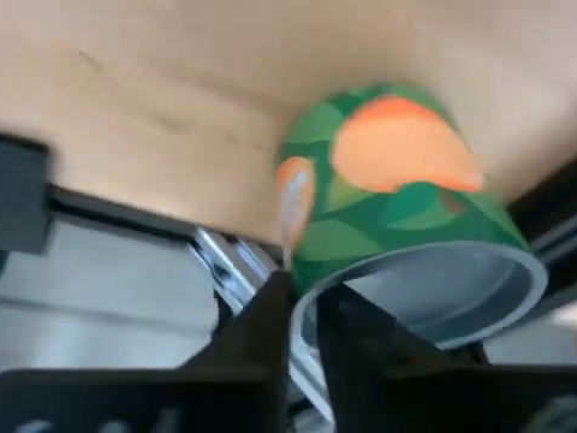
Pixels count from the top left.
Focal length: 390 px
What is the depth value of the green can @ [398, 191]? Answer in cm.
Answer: 8.5 centimeters
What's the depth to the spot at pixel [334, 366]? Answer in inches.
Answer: 3.5 inches
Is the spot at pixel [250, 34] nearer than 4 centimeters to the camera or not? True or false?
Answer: False
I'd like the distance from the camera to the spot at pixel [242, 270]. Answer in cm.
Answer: 15.0 centimeters
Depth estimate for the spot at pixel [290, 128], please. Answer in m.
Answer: 0.111 meters
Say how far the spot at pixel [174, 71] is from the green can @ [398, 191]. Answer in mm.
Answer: 60 millimeters
